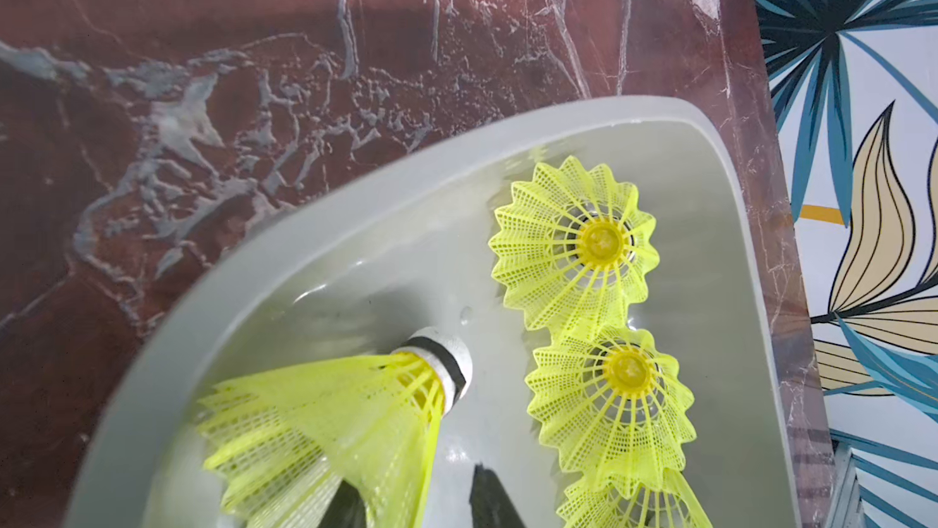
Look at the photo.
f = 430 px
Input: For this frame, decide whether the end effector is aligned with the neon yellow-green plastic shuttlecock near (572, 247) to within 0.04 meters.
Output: no
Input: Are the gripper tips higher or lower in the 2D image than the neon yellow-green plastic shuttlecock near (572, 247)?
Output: lower
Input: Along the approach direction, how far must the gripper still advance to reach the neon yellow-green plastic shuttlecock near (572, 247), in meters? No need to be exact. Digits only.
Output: 0.09
